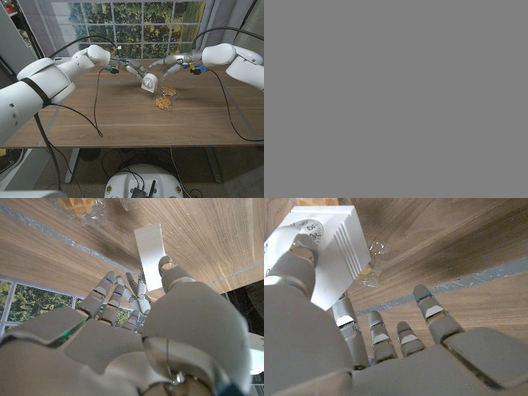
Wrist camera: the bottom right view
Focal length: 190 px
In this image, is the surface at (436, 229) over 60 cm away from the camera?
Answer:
no
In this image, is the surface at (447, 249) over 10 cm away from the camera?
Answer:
yes
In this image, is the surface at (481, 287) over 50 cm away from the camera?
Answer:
no
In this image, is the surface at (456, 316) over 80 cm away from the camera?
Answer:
no
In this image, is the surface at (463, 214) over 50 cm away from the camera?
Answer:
no
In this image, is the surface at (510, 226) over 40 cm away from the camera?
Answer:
no
